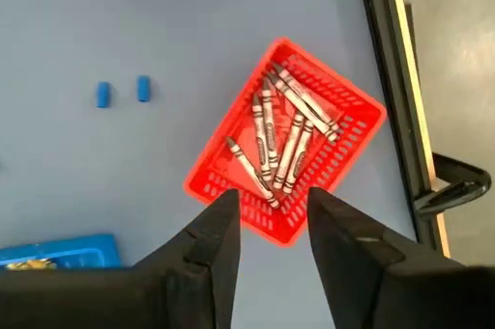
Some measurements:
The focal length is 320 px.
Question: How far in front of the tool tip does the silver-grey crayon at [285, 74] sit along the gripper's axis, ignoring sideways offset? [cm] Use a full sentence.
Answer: Counting only the direction the gripper points, the silver-grey crayon at [285, 74] is ahead of the jaw tips by 21 cm.

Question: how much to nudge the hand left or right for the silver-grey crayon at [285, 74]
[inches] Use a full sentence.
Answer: The off-center distance of the silver-grey crayon at [285, 74] from the gripper centerline is 1 in right.

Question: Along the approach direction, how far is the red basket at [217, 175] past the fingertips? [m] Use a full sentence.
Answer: The fingertips would draw level with the red basket at [217, 175] after a forward move of 0.20 m.

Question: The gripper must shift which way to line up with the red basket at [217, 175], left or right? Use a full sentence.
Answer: In the photo, the red basket at [217, 175] is found to the left of the gripper.

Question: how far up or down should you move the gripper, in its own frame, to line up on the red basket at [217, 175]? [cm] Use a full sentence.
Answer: The gripper's vertical error to the red basket at [217, 175], expressed in its own frame, is 8 cm down.

